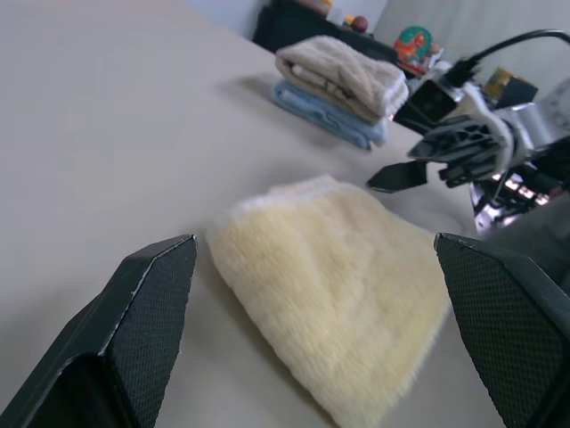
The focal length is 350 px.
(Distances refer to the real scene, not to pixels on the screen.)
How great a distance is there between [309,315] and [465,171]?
0.250 meters

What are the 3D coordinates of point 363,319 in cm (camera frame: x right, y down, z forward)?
(4.2, 5.6, 18.8)

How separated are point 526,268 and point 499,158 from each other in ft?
0.969

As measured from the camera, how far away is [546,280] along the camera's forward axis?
68 mm

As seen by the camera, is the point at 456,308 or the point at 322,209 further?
the point at 322,209

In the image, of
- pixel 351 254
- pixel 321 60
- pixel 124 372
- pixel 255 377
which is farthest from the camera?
pixel 321 60

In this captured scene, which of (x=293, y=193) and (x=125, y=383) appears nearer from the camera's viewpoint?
(x=125, y=383)

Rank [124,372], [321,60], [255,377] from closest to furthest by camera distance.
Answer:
[124,372], [255,377], [321,60]

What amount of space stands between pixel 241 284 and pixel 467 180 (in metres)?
0.272

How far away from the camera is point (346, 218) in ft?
0.818

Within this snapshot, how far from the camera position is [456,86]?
33.0 centimetres

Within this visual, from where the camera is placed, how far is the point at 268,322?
0.537 ft

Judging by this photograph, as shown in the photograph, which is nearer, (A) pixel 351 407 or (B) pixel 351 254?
(A) pixel 351 407

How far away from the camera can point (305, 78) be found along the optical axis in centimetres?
44.7

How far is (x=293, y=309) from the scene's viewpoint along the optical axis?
0.166m

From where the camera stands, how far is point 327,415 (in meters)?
0.155

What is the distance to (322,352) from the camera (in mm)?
166

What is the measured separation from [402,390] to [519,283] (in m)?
0.128

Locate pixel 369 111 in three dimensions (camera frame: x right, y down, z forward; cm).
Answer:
(10.7, -13.5, 45.1)

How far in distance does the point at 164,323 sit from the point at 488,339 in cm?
7.1

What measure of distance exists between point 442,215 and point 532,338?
1.210 feet

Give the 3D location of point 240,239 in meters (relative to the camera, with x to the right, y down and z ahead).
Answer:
(-0.022, 0.012, 0.173)

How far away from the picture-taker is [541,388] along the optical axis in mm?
61
